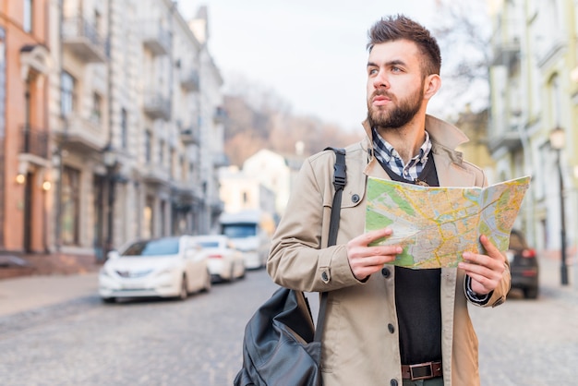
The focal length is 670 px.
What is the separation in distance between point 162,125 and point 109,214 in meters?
15.7

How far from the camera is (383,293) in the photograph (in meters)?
2.10

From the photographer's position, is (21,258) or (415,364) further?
(21,258)

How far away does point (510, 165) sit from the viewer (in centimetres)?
3431

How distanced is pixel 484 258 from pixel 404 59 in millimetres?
710

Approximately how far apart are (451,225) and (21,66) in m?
21.8

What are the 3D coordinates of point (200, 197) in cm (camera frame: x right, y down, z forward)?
(-675, 32, 5166)

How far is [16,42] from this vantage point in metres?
21.4

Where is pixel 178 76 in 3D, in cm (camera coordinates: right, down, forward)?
(-745, -789, 4553)

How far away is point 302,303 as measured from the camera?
229cm

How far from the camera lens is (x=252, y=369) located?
2229mm

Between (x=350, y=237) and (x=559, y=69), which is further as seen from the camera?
(x=559, y=69)

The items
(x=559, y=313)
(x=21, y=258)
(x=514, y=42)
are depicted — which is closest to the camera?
(x=559, y=313)

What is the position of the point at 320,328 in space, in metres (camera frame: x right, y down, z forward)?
(0.10, 0.43, 2.16)

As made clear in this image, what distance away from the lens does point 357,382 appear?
81.4 inches

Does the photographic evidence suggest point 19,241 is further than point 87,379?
Yes

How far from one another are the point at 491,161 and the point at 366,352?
47125mm

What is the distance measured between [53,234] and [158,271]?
10.5 metres

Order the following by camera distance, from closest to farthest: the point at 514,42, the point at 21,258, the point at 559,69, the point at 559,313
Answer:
the point at 559,313 → the point at 21,258 → the point at 559,69 → the point at 514,42

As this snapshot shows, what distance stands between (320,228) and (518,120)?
30.6 m

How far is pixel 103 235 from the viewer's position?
28.6 meters

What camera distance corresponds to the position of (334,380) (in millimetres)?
2098

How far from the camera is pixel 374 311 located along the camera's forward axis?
2.10m
